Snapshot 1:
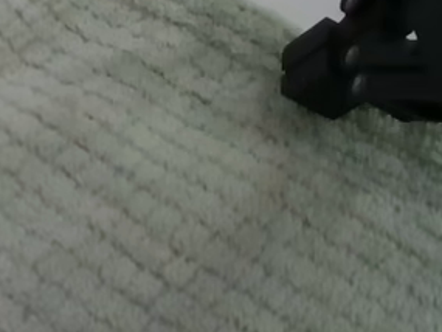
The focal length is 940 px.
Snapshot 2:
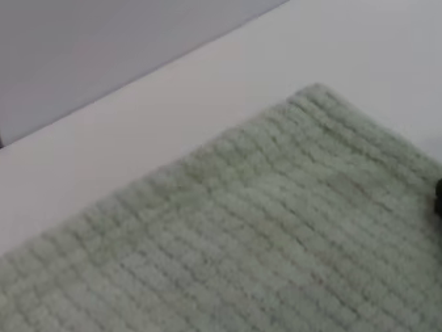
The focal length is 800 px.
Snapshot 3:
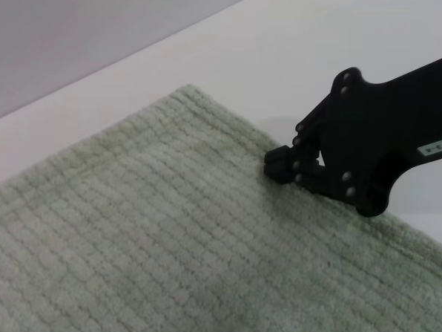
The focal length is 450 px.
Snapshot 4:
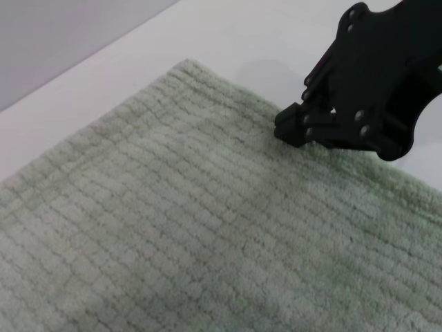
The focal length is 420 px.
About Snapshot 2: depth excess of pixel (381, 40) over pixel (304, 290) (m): 0.13
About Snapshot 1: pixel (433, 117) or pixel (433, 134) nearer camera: pixel (433, 117)
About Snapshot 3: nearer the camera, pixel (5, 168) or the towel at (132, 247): towel at (132, 247)
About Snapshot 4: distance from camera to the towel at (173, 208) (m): 0.24
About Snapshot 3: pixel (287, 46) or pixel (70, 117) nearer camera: pixel (70, 117)
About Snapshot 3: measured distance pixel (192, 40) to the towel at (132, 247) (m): 0.22
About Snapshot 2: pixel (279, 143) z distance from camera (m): 0.37
